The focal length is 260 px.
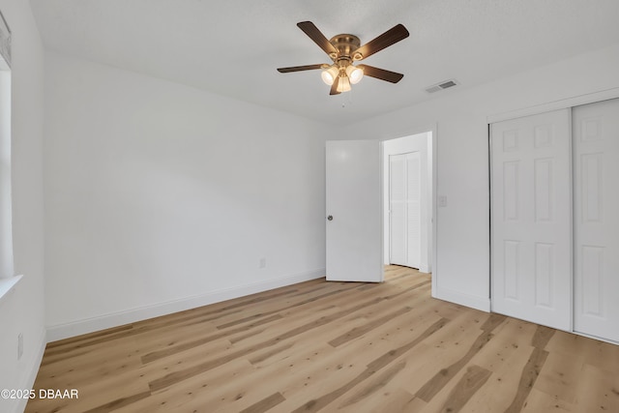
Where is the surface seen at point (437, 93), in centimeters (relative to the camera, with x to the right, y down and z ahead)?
(152, -134, 306)

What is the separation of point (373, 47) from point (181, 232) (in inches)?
100

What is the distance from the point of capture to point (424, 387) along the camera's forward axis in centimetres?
165

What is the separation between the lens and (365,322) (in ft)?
8.41

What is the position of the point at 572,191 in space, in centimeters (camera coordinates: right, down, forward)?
(238, -13, 235)

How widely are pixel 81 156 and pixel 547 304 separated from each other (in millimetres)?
4549

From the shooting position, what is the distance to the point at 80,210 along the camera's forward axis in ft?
7.63

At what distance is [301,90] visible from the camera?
3.01 m

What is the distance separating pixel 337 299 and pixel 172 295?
73.5 inches

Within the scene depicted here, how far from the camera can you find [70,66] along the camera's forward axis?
2.29 meters

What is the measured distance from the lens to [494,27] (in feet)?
6.33

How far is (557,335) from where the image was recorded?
2.30 meters

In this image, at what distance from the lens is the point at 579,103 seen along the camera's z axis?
228 cm

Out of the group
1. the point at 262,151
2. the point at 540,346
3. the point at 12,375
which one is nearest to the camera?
the point at 12,375

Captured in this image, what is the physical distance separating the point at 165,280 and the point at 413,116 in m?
3.60

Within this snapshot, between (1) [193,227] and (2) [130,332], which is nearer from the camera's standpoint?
(2) [130,332]

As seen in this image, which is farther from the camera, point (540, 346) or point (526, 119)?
point (526, 119)

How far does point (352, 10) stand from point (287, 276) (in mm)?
3141

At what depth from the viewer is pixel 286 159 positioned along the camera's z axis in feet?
12.5

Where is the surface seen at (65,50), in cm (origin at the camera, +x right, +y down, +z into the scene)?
(-210, -134, 222)

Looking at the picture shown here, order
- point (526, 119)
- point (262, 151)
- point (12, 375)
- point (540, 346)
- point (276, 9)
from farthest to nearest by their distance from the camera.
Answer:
1. point (262, 151)
2. point (526, 119)
3. point (540, 346)
4. point (276, 9)
5. point (12, 375)

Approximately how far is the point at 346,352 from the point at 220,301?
173cm

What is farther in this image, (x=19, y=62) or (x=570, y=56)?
(x=570, y=56)
